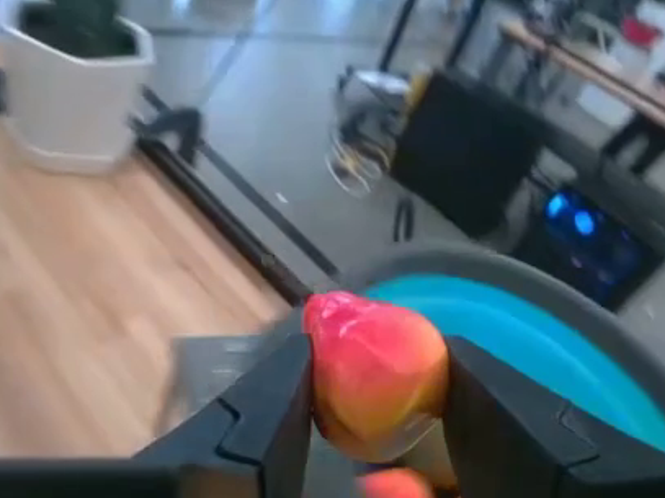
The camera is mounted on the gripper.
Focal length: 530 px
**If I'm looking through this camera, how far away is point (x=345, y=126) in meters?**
Roughly 2.88 metres from the viewpoint.

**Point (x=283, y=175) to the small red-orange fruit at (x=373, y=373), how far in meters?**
They're about 2.32 metres apart.

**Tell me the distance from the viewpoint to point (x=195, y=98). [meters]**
Its depth is about 2.62 metres.

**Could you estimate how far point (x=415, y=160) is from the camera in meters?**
Looks like 2.53 metres.

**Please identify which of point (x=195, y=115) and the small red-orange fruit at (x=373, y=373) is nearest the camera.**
It's the small red-orange fruit at (x=373, y=373).

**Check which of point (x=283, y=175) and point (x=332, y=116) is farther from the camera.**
point (x=332, y=116)

